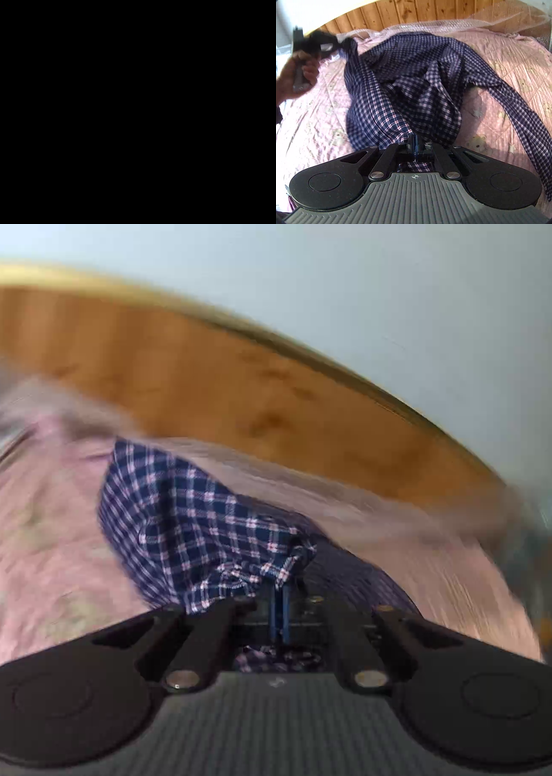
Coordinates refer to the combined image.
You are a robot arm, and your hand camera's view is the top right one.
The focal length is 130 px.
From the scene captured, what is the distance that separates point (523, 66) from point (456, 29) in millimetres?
329

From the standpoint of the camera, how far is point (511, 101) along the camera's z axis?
11.23 inches

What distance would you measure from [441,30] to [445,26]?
0.030 metres

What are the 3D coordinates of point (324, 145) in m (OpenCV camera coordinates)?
(-0.296, 0.110, 0.323)

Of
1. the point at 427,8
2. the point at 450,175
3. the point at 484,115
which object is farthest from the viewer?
the point at 427,8

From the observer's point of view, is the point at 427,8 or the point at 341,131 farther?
the point at 427,8

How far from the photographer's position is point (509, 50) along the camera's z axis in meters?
0.413

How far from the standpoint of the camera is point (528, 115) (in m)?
0.253

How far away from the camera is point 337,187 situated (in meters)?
0.043

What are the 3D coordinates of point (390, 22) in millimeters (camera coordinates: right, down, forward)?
(-141, -437, 534)

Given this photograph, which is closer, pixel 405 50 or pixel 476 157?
pixel 476 157

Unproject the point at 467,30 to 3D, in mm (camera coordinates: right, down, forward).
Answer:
(224, -369, 491)

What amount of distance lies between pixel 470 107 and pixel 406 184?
11.72 inches

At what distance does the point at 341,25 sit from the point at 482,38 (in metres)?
0.748

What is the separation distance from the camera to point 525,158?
0.221 meters

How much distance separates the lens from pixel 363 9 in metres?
0.454

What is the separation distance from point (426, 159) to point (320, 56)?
0.276 metres

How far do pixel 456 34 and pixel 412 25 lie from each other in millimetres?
212

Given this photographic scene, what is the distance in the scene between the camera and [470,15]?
1.448 ft

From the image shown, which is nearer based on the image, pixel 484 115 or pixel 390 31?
pixel 484 115

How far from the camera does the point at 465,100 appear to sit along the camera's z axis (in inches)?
12.83

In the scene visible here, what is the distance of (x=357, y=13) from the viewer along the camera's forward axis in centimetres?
47.1

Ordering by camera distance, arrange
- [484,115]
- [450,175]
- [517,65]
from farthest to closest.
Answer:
1. [517,65]
2. [484,115]
3. [450,175]
